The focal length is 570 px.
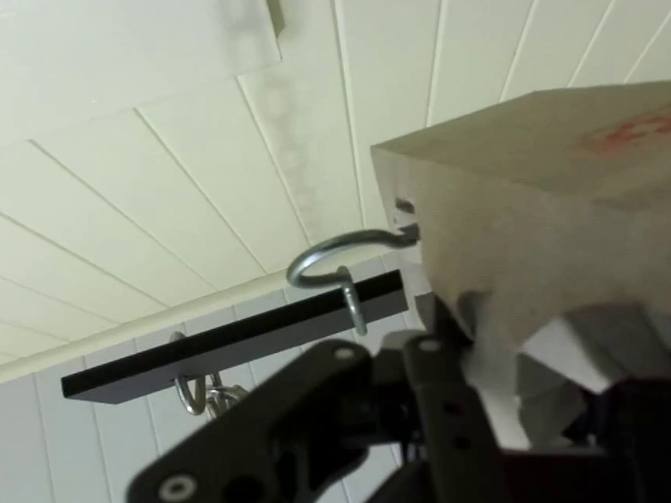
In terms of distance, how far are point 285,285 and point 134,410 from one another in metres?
0.298

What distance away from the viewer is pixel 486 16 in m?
0.467

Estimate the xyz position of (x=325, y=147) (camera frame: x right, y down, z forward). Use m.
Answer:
(-0.010, -0.106, 0.584)

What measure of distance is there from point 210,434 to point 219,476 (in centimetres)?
1.1

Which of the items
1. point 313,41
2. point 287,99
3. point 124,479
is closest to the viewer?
point 313,41

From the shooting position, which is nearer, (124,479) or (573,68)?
(573,68)

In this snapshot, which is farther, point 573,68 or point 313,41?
point 573,68

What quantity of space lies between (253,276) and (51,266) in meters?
0.305

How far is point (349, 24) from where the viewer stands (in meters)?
0.426

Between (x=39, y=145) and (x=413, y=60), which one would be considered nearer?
(x=39, y=145)

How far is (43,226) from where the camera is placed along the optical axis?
1.823 ft

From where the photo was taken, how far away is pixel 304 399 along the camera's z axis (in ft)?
0.361

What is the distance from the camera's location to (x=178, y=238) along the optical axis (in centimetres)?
67.3

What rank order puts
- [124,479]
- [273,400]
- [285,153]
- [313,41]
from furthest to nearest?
[124,479] → [285,153] → [313,41] → [273,400]

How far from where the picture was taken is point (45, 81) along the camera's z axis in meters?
0.364

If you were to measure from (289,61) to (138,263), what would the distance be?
36.9 centimetres

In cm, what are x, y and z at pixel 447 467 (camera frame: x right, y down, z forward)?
(1.7, 3.2, 8.3)

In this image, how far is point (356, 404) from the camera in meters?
0.124

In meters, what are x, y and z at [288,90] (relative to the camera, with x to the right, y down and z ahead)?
(-0.039, -0.134, 0.476)

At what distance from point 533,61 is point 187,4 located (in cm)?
35.6

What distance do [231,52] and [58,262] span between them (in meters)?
0.371

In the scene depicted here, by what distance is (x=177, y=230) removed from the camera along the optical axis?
650mm

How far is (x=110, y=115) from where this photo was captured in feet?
1.428
